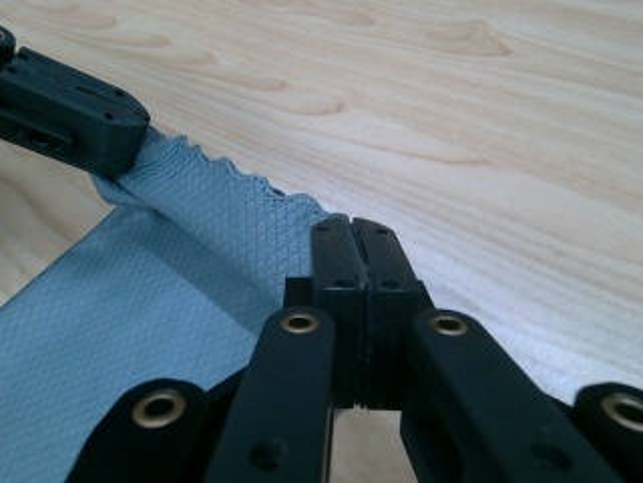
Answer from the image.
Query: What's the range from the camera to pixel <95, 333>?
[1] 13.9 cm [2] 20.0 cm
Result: 1
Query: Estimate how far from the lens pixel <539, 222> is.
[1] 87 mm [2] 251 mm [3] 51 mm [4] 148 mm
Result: 4
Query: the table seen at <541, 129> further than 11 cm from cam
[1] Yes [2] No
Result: 1
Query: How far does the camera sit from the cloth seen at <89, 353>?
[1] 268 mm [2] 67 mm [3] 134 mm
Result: 3
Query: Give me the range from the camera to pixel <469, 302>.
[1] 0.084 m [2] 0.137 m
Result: 2
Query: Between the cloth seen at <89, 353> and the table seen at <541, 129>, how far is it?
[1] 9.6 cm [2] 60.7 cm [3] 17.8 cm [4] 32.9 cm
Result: 3
